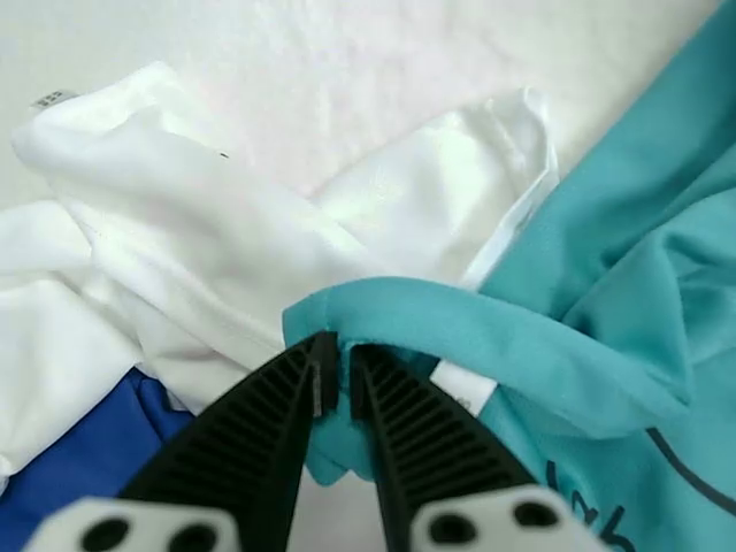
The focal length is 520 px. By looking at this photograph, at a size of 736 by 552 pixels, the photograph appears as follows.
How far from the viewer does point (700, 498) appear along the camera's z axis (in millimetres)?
131

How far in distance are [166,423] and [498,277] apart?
5.28 inches

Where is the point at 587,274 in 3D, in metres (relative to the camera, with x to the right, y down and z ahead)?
(0.062, 0.000, 0.147)

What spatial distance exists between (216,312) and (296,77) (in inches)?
3.60

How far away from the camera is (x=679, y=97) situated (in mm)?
140

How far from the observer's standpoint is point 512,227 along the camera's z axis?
160 mm

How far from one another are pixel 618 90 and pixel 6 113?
28.4 cm

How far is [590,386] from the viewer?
12.4 cm

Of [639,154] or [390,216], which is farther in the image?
[390,216]

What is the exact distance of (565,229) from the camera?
0.15 m

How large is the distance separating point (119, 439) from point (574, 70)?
0.20 m

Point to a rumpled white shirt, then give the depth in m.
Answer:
[184,219], 0.181 m

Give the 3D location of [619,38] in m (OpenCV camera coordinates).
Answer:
(0.072, -0.068, 0.150)

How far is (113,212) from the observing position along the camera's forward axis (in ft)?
0.64

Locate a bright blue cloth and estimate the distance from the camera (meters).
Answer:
[69, 472], 0.191 meters

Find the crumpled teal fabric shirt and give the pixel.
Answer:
(621,265)

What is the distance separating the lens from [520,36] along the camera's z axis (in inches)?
6.32

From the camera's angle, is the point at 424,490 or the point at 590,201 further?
the point at 590,201

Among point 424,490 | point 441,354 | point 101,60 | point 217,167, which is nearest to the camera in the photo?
point 424,490

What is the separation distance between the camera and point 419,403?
0.343 feet
